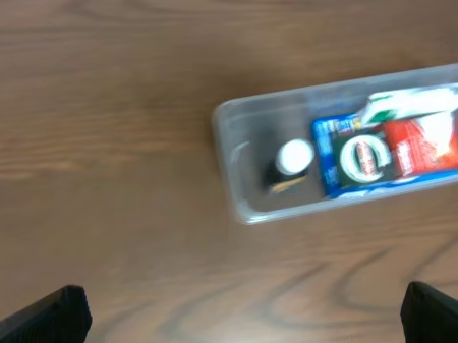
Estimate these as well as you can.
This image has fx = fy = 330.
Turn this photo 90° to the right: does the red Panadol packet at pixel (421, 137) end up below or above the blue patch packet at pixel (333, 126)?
below
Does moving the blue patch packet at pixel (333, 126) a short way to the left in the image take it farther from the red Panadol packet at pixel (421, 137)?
yes
